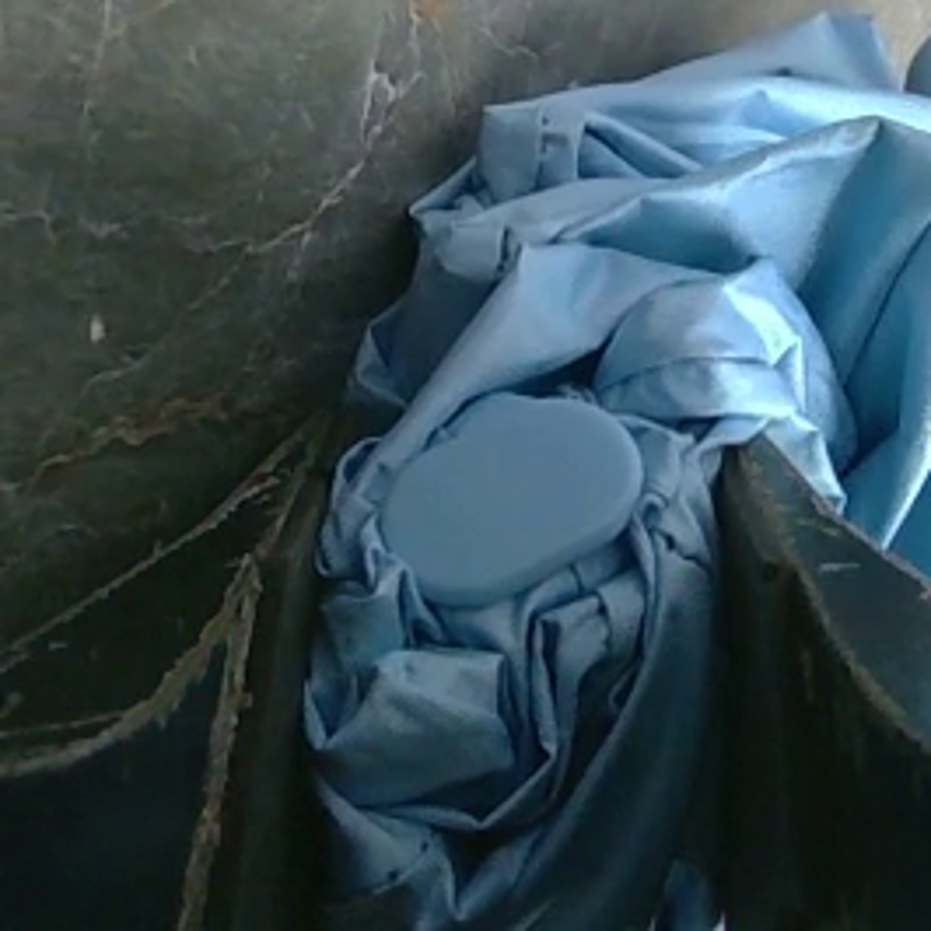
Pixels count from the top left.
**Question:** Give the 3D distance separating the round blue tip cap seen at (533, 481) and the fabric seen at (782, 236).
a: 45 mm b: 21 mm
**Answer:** a

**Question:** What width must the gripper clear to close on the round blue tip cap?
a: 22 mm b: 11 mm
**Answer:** a

